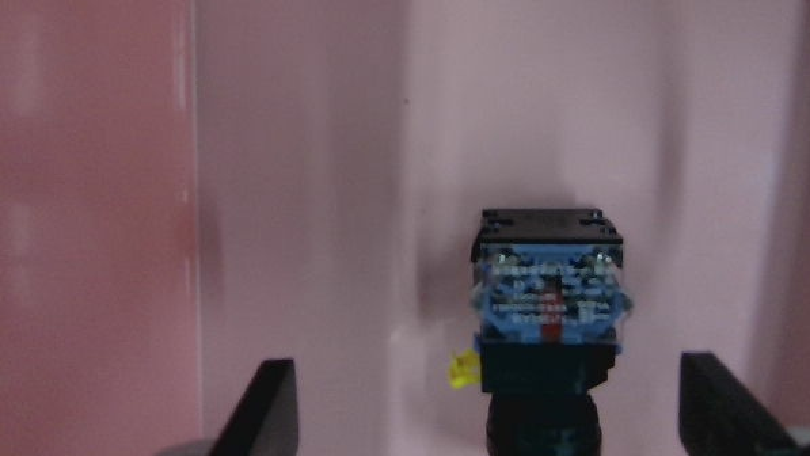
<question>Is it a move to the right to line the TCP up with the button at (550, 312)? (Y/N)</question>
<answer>Y</answer>
